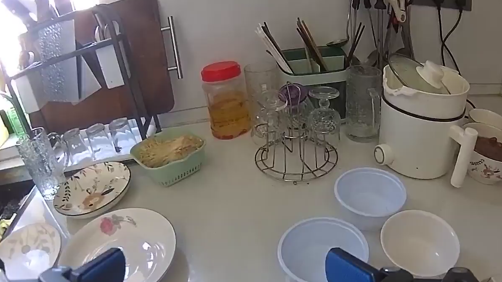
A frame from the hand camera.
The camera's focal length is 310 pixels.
How far from the jar at <221, 78> is the green basket at <175, 171> in mm? Answer in a sentence. The 3D distance between the green basket at <175, 171> and the jar at <221, 78> comes to 241 mm.
camera to the green basket at <175, 171> distance pls
[mm] Answer in a sentence. The depth of the green basket at <175, 171> is 591 mm.
How long is it, the jar at <221, 78> in mm? Answer in a sentence. The physical length of the jar at <221, 78> comes to roughly 181 mm.
How wide is the jar at <221, 78>, so I know how far to open the claw in mm? Answer in a sentence. To grasp the jar at <221, 78>, the gripper must open about 93 mm.
How far back from the lens is the white electric pot at <418, 146> in mm? Answer in a sentence. The camera sees the white electric pot at <418, 146> at a depth of 472 mm.
Out of the white ceramic bowl at <304, 247> and the jar at <221, 78>, which is closer in? Answer in a sentence. Out of the white ceramic bowl at <304, 247> and the jar at <221, 78>, closest to the camera is the white ceramic bowl.
